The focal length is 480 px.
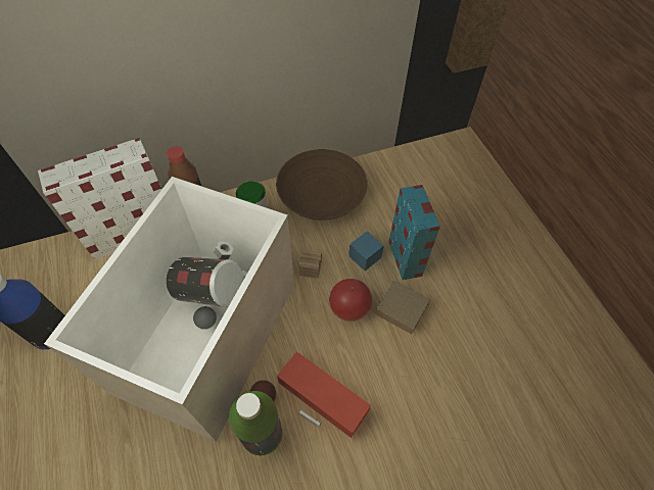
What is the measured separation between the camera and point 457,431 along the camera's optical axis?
2.496 ft

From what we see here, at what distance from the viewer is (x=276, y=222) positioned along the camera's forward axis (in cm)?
72.7

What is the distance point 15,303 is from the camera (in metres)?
0.718

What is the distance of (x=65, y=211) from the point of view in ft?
2.638

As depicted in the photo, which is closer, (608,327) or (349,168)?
(608,327)

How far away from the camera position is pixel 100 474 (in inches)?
28.43

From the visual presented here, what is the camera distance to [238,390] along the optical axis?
0.773 m

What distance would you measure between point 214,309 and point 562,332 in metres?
0.626

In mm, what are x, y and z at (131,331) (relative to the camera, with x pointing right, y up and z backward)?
(-315, -139, -772)

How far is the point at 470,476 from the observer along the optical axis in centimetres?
72.6

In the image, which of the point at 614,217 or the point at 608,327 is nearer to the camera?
the point at 614,217

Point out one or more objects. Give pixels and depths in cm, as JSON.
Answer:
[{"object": "block", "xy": [323, 394], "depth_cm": 75.3}, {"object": "box", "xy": [102, 194], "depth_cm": 81.2}]

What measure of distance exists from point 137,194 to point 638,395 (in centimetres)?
91.8

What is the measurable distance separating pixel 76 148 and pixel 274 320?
777 mm

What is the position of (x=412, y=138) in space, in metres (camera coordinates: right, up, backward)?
(0.415, 0.519, -2.329)

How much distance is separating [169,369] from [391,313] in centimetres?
39.2

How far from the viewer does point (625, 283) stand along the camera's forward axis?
0.817m

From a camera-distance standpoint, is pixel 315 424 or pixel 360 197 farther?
pixel 360 197
